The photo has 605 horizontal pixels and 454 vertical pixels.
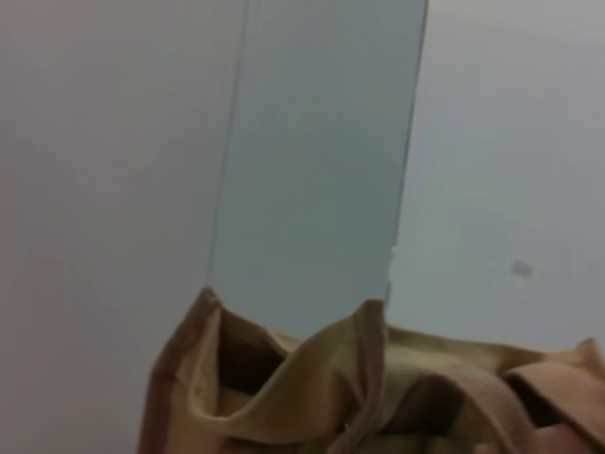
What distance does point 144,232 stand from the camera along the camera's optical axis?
0.528m

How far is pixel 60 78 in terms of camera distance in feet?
1.450

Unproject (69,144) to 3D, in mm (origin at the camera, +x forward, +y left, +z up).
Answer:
(456, 178, 67)

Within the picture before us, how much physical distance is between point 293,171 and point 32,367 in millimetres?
368

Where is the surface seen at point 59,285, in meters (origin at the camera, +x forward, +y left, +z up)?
(0.470, 0.192, -0.045)

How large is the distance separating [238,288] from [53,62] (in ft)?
1.019

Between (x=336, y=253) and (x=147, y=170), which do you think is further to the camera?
(x=336, y=253)

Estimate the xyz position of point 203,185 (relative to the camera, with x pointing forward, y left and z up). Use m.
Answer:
(0.583, 0.094, 0.044)

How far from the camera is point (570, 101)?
0.895m

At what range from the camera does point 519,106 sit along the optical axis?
916 mm

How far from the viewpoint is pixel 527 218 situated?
90.7 cm

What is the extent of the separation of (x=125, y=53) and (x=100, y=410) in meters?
0.324

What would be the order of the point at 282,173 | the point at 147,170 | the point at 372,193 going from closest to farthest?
the point at 147,170
the point at 282,173
the point at 372,193

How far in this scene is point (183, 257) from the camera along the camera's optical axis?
0.574 metres

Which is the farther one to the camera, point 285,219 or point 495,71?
point 495,71

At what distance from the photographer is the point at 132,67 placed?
0.495 metres

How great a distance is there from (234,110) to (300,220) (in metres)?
0.184

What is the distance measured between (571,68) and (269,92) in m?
0.523

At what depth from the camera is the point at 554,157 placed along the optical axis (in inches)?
35.41

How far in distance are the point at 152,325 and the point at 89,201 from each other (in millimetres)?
146

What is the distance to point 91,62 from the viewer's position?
1.516 feet

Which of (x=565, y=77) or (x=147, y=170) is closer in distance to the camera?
(x=147, y=170)

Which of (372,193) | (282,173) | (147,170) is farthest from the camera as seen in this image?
(372,193)
